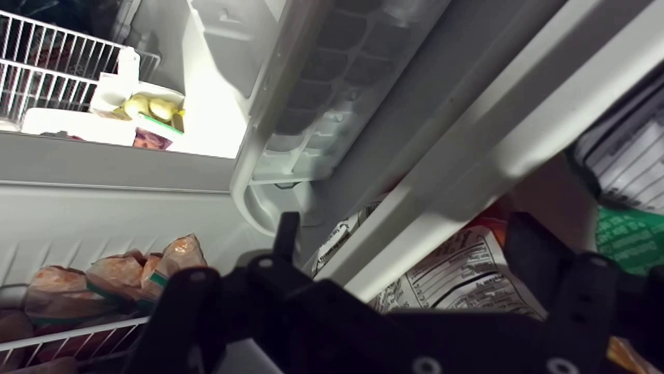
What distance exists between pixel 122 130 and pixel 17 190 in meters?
0.52

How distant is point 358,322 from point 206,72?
85.5 cm

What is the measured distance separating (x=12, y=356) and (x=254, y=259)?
54.2 centimetres

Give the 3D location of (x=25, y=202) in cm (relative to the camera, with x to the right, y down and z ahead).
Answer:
(-33.3, 1.6, 41.0)

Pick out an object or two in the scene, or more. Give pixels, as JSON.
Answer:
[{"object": "white wire shelf", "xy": [72, 333]}]

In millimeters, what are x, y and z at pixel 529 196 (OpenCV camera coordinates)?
(113, 5, 220)

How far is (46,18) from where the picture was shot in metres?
1.00

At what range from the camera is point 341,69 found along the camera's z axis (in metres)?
0.35

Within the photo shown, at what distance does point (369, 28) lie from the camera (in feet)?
1.05

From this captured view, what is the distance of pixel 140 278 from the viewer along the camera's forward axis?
1.942 ft

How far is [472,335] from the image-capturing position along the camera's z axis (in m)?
0.09

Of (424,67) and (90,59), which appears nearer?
(424,67)

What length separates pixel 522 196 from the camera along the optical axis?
8.76 inches

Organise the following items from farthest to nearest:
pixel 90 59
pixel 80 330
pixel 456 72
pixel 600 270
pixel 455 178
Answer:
pixel 90 59
pixel 80 330
pixel 456 72
pixel 455 178
pixel 600 270

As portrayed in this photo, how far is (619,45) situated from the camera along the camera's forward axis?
11.8cm

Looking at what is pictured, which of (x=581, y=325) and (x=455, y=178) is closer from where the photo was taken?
(x=581, y=325)

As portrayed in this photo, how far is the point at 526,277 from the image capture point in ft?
0.47

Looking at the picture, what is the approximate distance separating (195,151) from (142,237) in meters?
0.35
